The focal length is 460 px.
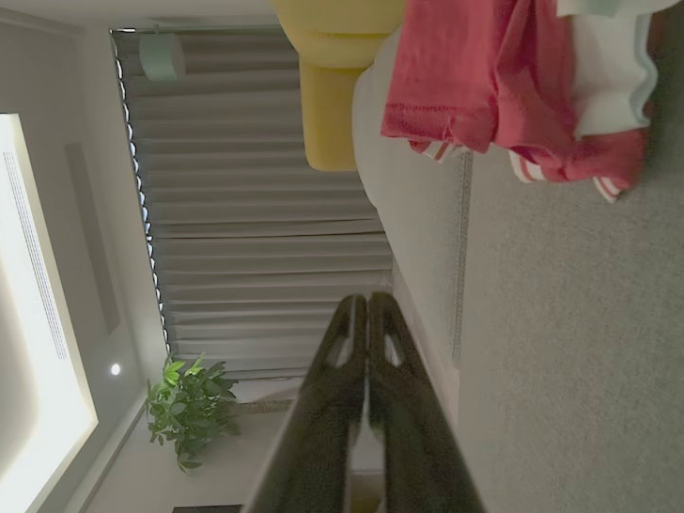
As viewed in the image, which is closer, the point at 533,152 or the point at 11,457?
the point at 533,152

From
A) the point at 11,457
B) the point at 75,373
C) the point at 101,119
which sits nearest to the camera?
the point at 11,457

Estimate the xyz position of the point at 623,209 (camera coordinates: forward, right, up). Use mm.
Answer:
(168, 106, 18)

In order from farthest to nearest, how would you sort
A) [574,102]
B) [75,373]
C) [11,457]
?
1. [75,373]
2. [11,457]
3. [574,102]

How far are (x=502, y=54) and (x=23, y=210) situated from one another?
10.893ft

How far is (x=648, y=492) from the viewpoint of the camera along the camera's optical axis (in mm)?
155

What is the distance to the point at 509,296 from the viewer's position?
10.83 inches

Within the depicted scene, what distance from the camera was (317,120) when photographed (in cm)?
276.4

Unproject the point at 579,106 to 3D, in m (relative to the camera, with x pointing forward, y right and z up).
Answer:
(0.158, 0.083, 0.052)

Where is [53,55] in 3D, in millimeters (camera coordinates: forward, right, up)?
(3138, -1911, 1329)

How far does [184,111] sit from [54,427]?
2385 millimetres

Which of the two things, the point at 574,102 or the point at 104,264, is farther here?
the point at 104,264

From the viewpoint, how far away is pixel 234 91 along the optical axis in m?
3.52

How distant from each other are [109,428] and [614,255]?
13.963 ft

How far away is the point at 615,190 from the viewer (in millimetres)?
165

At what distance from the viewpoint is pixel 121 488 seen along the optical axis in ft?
10.39

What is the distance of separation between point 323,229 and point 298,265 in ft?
1.26

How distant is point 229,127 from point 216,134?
119 millimetres

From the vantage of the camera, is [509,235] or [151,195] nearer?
[509,235]

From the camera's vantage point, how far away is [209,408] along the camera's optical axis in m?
3.41

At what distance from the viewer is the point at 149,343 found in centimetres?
413.6

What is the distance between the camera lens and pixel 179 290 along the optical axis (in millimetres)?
4027

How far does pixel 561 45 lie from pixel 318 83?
2670 millimetres
